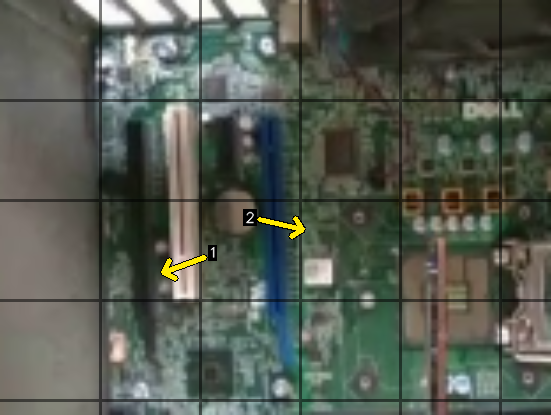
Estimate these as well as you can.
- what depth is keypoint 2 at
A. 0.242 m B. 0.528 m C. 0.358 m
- C.
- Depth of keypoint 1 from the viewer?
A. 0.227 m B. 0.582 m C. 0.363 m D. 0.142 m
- C.
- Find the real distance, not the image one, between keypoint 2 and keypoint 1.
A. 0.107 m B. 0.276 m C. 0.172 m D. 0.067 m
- D.
